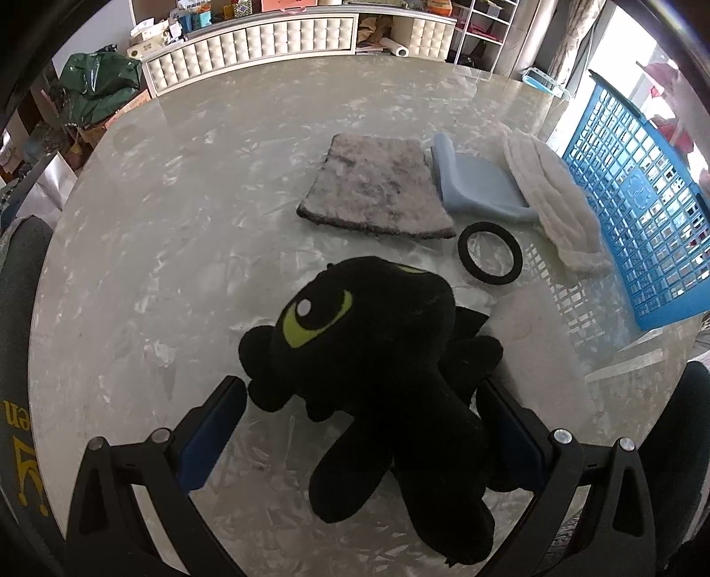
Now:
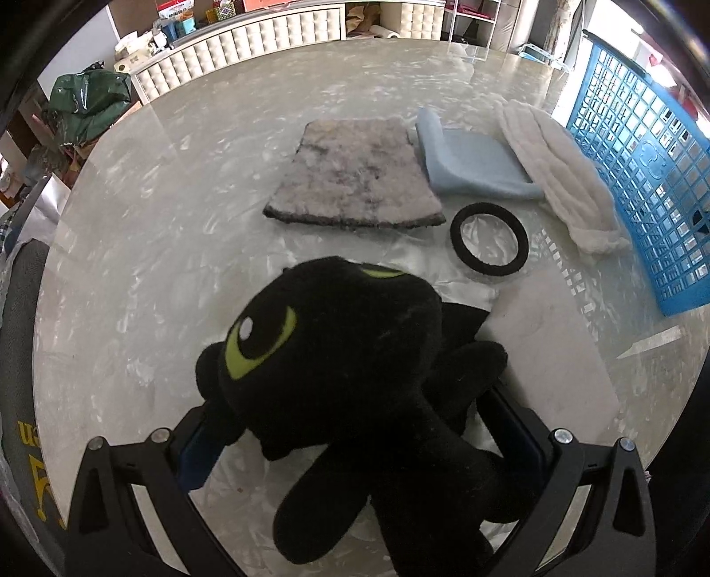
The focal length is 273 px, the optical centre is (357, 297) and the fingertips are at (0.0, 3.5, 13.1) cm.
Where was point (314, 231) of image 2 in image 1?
[341, 234]
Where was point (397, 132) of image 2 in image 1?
[416, 153]
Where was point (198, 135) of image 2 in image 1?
[222, 131]
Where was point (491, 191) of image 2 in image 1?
[493, 212]
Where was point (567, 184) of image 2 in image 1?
[559, 211]
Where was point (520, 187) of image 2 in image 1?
[518, 210]
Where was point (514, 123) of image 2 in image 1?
[517, 153]
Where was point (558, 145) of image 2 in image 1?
[553, 175]
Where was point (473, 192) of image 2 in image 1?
[478, 212]
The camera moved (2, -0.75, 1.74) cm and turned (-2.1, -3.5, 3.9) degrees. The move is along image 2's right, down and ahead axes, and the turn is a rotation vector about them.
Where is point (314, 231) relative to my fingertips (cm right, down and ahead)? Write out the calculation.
Match in image 1: (341, 234)
Lens distortion: small
Without the rotation = (341, 234) rotated by (2.1, 3.5, -3.9) degrees = (353, 224)
Shift in x = 353 - 314 = 39 px
Pixels from centre = 353 - 357 = -4 px
Depth = (focal length * move right - pixels from centre * move ahead) / shift = (273 * 2 - (-4) * 1.74) / 39 = (546 - (-6.96)) / 39 = 552.96 / 39 = 14.2 cm
Right of the camera = (x - centre x) * depth / focal length = (314 - 357) * 14.2 / 273 = -2.2 cm
Down from the camera = (y - centre y) * depth / focal length = (231 - 297) * 14.2 / 273 = -3.4 cm
From the fingertips = (right, down, depth) - fingertips = (-2.2, -3.4, 14.2) - (0.0, 3.5, 13.1) = (-2.2, -6.9, 1.1) cm
Between the fingers? no
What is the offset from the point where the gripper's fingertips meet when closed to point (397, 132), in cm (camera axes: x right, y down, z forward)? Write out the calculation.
Match in image 1: (416, 153)
Lens distortion: significant, but it mostly cancels in the depth
Without the rotation = (416, 153) rotated by (2.1, 3.5, -3.9) degrees = (424, 133)
Shift in x = 424 - 397 = 27 px
Pixels from centre = 424 - 357 = 67 px
Depth = (focal length * move right - pixels from centre * move ahead) / shift = (273 * 2 - 67 * 1.74) / 27 = (546 - 116.58) / 27 = 429.42 / 27 = 15.9 cm
Right of the camera ≈ 2.7 cm
Down from the camera ≈ -11.2 cm
From the fingertips = (right, down, depth) - fingertips = (2.7, -11.2, 15.9) - (0.0, 3.5, 13.1) = (2.7, -14.7, 2.8) cm
Between the fingers? no
